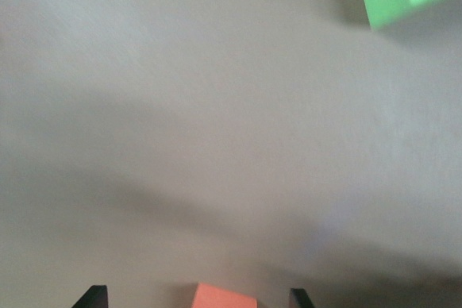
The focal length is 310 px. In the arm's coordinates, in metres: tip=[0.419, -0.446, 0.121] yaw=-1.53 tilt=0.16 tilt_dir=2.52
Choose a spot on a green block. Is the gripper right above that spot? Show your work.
Green block: pixel (398, 5)
Going straight down, the gripper lands at: (220, 225)
Error right in the image ~ 0.124 m
Error up in the image ~ 0.167 m
Image right, in the arm's axes = (cos(yaw), sin(yaw)) = (cos(-1.53), sin(-1.53)) = (0.041, -0.999)
Image up, in the arm's axes = (-sin(yaw), cos(yaw)) = (0.999, 0.041)
Move = error right * image right + error up * image up = 0.124 * (0.041, -0.999) + 0.167 * (0.999, 0.041) = (0.172, -0.117) m
Goal = tip + move = (0.419, -0.446) + (0.172, -0.117) = (0.591, -0.563) m
Distance to move = sqrt(0.172**2 + (-0.117)**2) = 0.208 m
Lined up (within 0.02 m)? 0.208 >= 0.02, so no
